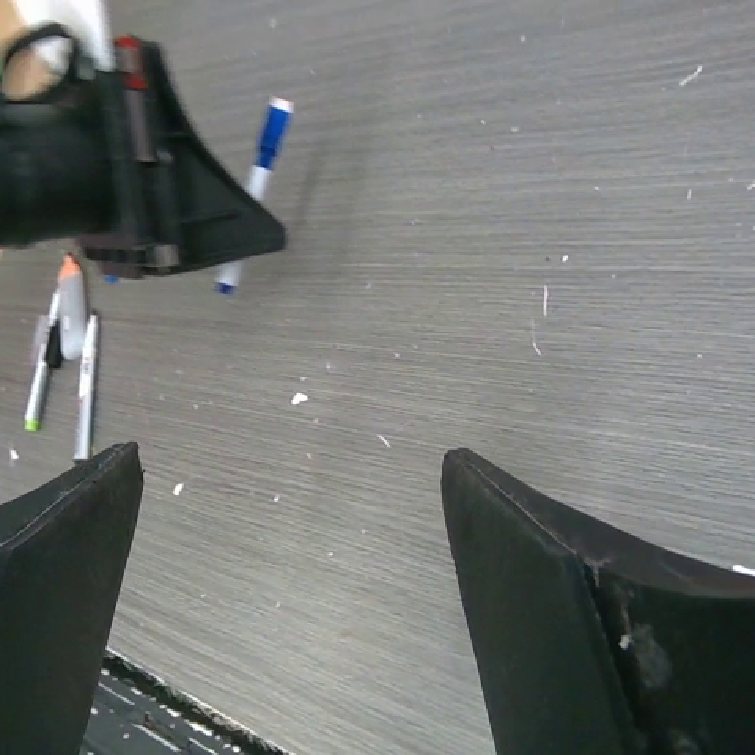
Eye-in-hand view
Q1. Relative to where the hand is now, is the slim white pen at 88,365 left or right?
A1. Hmm, left.

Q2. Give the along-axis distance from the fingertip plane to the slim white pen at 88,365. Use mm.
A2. I'd say 243 millimetres.

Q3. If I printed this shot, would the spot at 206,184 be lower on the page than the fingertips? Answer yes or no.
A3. No.

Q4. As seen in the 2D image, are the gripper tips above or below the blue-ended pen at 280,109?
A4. In the 2D image, the gripper tips are below the blue-ended pen at 280,109.

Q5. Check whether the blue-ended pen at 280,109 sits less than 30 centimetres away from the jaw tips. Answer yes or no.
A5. Yes

